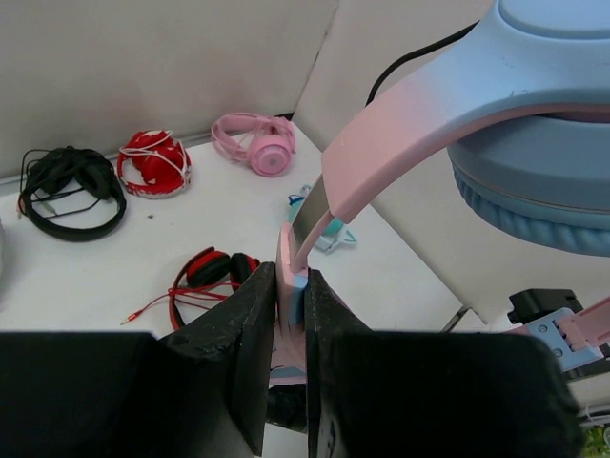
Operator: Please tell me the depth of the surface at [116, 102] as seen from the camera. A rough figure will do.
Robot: 28 inches.
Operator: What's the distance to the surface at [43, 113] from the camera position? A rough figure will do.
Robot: 25 inches.
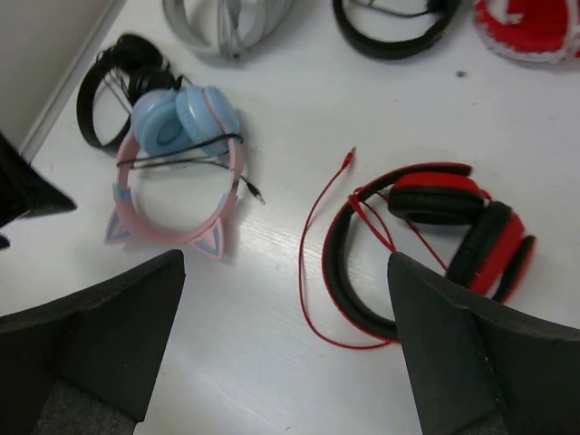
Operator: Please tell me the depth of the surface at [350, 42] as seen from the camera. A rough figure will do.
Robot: 18 inches.
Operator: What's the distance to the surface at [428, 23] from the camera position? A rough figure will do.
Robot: 17 inches.
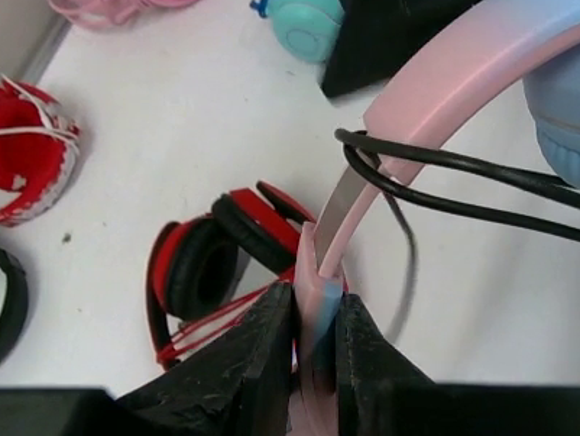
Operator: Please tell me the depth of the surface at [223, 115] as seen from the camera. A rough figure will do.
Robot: 23 inches.
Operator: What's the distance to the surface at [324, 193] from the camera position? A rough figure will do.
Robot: 21 inches.
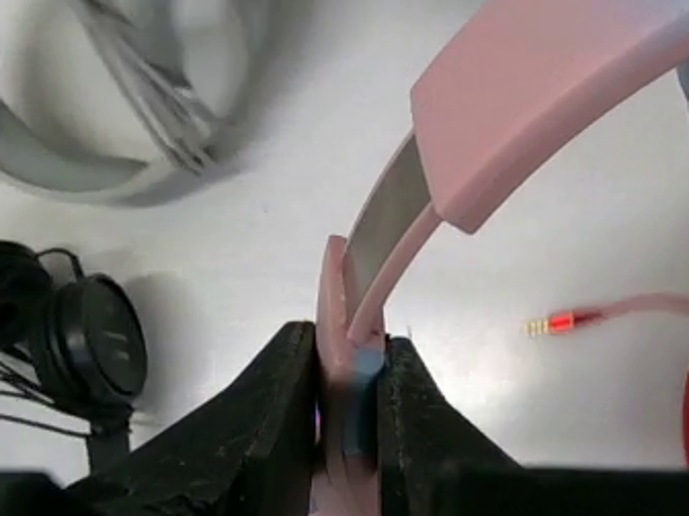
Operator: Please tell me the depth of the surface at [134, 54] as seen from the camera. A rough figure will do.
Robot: 15 inches.
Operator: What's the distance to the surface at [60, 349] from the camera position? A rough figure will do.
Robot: 15 inches.
